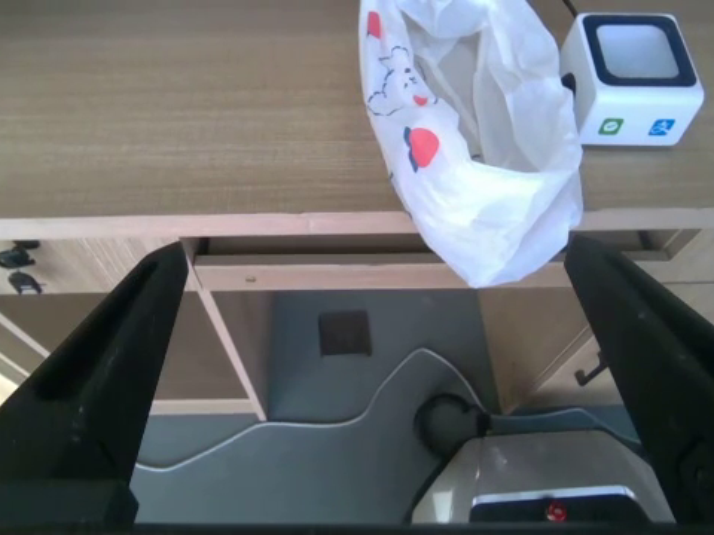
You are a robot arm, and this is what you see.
> If you measured from the camera, would the surface at <403, 344> or the bag at <478, 133> be closer?
The bag at <478, 133>
> Compare the surface at <441, 27> with the surface at <369, 442>: which one is closer to the camera?
The surface at <441, 27>
> Please tell me the depth of the surface at <51, 27> as seen from the camera.
Around 55.0 cm
> Under 80 cm from the camera, the surface at <366, 269>? Yes or no?
Yes
